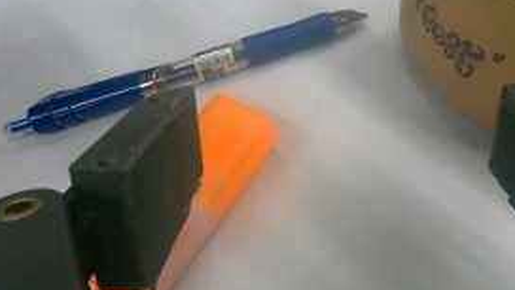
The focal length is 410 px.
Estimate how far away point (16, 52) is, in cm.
18.9
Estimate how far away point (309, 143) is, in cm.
14.8
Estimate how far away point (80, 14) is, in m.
0.201
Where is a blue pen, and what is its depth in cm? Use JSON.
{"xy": [74, 107], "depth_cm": 15.7}
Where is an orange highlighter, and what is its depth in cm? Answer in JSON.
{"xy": [239, 129], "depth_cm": 13.2}
